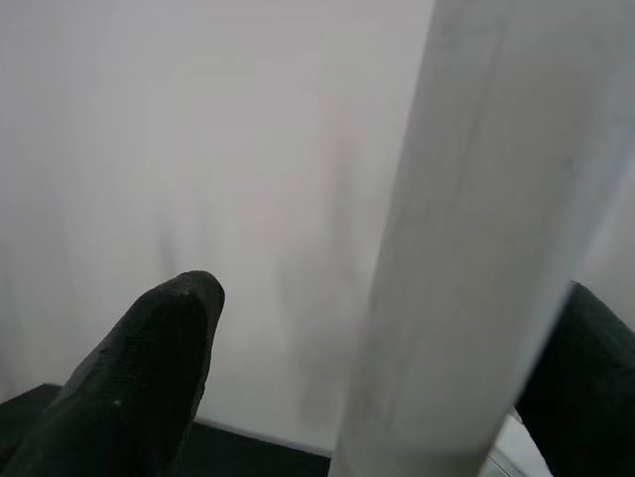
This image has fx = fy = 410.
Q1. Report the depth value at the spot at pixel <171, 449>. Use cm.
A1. 6.3

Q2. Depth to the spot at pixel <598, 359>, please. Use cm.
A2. 6.6

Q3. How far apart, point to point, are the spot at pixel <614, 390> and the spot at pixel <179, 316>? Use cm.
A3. 7.4

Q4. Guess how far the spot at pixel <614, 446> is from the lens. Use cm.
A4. 7.4

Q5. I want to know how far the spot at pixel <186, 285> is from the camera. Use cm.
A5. 8.4

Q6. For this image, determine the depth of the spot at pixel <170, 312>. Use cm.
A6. 7.4

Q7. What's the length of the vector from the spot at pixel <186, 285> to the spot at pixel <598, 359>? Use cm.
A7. 7.7

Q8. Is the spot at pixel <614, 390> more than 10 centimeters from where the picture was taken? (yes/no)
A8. no

